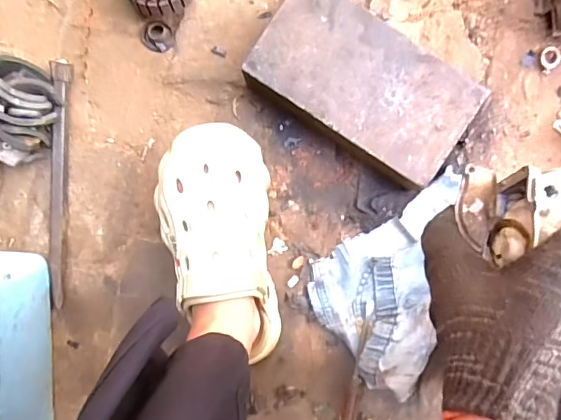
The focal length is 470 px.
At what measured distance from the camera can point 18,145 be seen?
0.500m

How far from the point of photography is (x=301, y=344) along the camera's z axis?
0.559 meters

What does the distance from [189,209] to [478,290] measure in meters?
0.275

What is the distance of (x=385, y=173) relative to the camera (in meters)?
0.537

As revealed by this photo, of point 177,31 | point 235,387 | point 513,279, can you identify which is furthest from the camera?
point 177,31

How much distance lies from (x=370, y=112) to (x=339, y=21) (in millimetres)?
96

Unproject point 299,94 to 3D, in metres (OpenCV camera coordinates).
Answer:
(0.019, -0.117, 0.480)

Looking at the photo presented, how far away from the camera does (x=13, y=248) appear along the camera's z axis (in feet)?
1.792

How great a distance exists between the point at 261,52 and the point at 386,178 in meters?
0.197

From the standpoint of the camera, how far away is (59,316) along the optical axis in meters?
0.551

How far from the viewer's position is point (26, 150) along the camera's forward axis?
0.507 m

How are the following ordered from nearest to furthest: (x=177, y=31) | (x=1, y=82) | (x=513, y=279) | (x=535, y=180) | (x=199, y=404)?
(x=513, y=279) → (x=535, y=180) → (x=199, y=404) → (x=1, y=82) → (x=177, y=31)

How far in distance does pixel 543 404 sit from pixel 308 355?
1.192ft

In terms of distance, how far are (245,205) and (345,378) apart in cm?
26.0

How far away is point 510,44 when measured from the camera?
1.737ft

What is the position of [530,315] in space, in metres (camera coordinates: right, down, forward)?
(0.116, 0.049, 0.219)

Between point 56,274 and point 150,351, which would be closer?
point 150,351

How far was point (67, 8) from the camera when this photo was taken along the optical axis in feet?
1.733

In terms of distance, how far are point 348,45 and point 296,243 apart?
0.223 metres

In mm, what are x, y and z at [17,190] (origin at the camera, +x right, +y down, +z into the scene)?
(-301, -23, 544)

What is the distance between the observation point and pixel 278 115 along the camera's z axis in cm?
53.8

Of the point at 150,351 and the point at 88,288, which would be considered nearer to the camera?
the point at 150,351

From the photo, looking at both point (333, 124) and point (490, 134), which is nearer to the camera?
point (333, 124)
